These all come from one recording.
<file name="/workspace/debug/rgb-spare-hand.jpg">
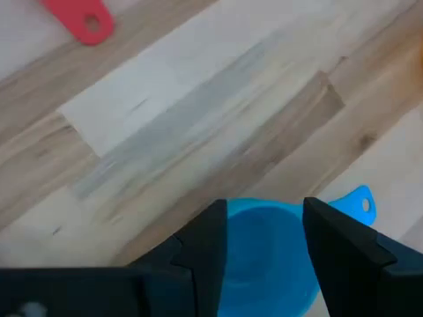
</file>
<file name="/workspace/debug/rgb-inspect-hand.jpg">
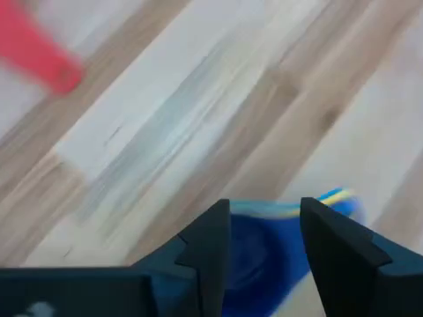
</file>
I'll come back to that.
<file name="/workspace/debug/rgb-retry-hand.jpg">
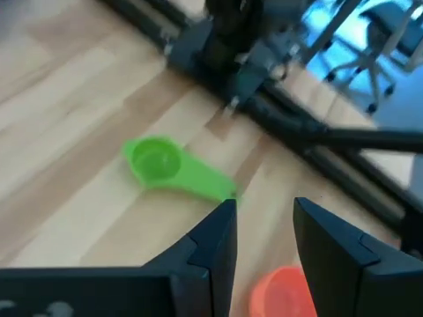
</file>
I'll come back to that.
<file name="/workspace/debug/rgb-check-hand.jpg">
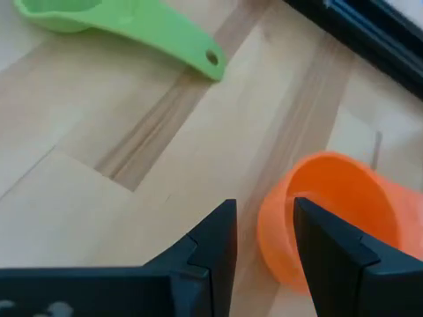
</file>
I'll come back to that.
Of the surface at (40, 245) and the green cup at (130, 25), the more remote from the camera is the green cup at (130, 25).
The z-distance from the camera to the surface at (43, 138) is 5.7 inches.
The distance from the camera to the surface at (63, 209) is 5.3 inches.
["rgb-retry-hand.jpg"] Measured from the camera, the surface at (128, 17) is 15.6 inches away.
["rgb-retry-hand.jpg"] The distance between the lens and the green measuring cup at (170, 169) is 11.8 inches.
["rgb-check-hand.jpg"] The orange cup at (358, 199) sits 6.1 inches from the camera.
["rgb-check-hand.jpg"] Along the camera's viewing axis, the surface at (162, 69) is 7.3 inches out.
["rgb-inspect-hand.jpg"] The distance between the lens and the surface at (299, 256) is 9.7 inches.
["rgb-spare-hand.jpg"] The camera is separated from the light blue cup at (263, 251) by 8.2 inches.
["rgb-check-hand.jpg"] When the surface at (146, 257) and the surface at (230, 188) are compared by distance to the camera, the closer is the surface at (146, 257).
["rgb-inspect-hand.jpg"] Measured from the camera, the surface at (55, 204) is 9.6 inches away.
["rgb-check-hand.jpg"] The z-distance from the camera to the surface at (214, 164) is 6.5 inches.
